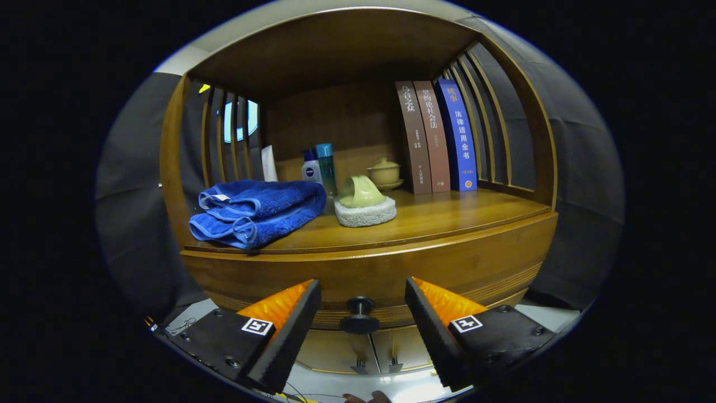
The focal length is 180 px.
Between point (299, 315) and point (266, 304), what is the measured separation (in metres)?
0.03

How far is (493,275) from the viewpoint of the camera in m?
0.13

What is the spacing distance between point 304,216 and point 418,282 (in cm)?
17.4

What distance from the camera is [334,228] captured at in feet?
0.68

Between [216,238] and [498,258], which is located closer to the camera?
[498,258]

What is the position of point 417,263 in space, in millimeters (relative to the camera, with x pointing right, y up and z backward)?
(43, -49, -133)

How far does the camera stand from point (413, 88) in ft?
0.88

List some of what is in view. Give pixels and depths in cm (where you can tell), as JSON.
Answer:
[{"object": "closed drawer", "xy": [368, 274], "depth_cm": 13.6}, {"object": "dark knob", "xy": [358, 317]}]

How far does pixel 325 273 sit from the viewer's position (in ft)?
0.45

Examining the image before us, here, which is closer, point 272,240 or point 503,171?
point 272,240

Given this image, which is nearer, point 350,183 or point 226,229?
point 226,229

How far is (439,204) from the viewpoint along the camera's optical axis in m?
0.25

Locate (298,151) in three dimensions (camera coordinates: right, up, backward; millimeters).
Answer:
(-179, 184, -471)

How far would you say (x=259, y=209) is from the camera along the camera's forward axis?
180 millimetres

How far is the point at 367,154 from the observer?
0.47 meters

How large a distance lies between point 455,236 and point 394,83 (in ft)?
1.08

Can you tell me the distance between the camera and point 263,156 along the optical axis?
0.40 m

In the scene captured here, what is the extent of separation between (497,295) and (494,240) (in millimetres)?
79
